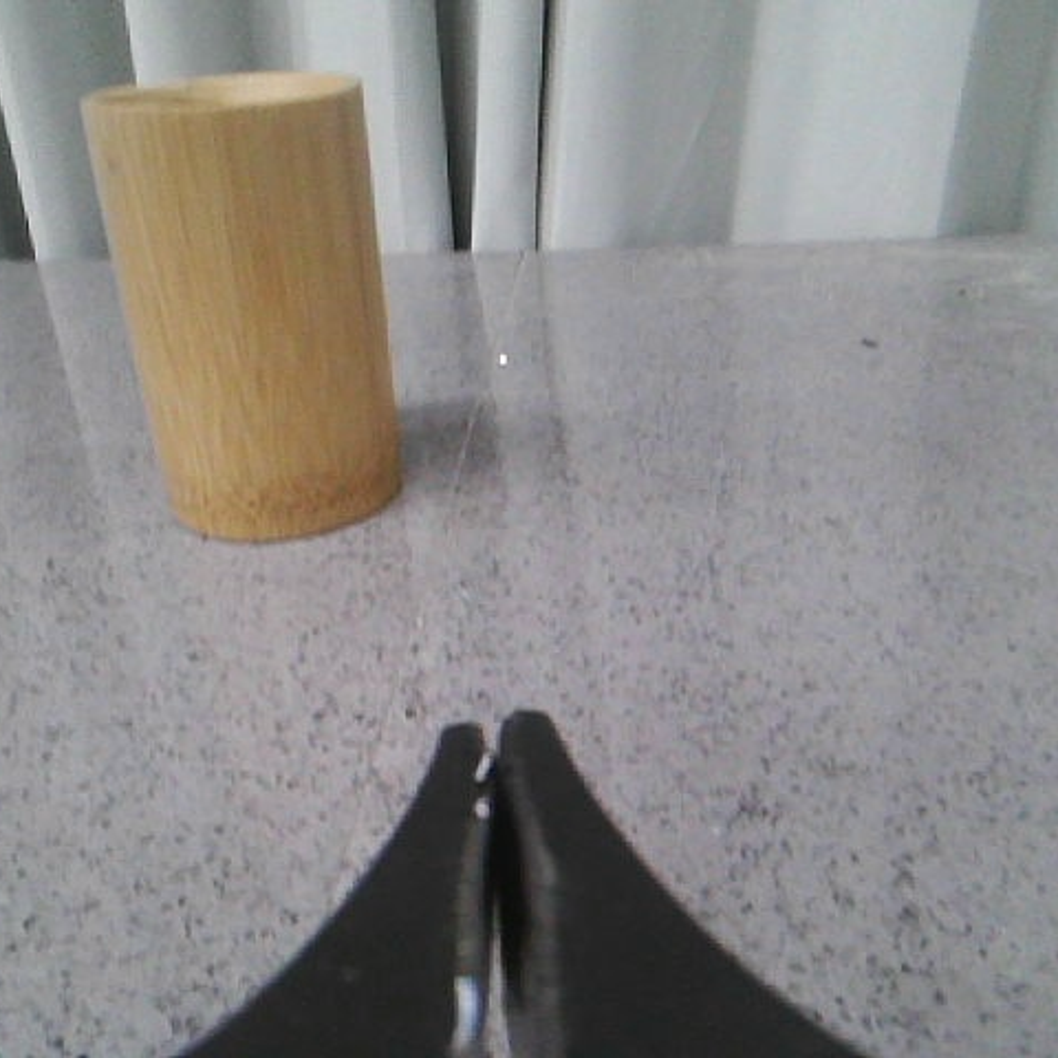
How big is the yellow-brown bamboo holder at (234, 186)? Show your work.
True span: about 14.9 cm
Edges: (219, 78), (271, 536)
Span in pixels = sqrt((271 - 219)^2 + (536 - 78)^2) = 461 px
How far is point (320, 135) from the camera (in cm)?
29.9
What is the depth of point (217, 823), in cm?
23.1
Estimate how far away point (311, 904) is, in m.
0.210
